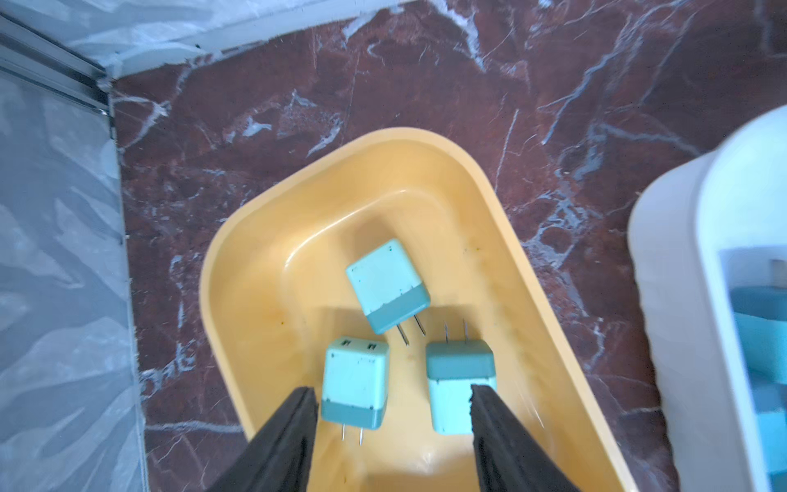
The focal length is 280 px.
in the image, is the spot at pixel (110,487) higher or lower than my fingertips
lower
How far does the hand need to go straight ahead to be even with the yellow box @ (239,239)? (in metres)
0.078 m
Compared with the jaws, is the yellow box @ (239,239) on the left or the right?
left
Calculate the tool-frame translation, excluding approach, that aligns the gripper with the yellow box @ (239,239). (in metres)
left 0.086 m and up 0.020 m
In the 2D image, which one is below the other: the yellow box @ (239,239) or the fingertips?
the fingertips
